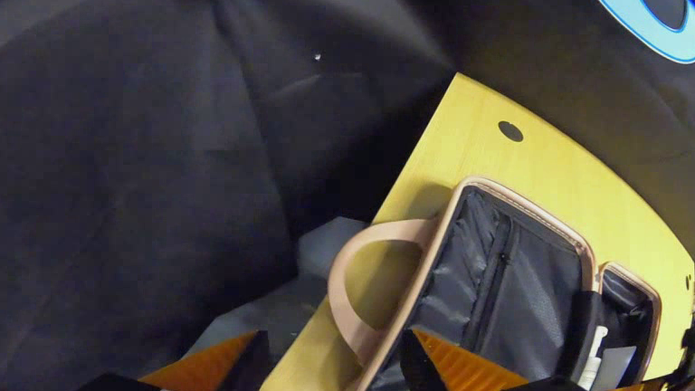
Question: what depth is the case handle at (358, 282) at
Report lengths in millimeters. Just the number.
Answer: 285

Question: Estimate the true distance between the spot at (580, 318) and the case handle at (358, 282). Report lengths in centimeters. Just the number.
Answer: 26.5

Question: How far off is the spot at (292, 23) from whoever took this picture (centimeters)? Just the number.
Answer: 36.7

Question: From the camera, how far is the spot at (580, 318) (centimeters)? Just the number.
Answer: 22.0

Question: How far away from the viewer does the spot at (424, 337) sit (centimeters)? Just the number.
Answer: 12.6

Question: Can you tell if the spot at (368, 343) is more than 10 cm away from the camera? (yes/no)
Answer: Yes.

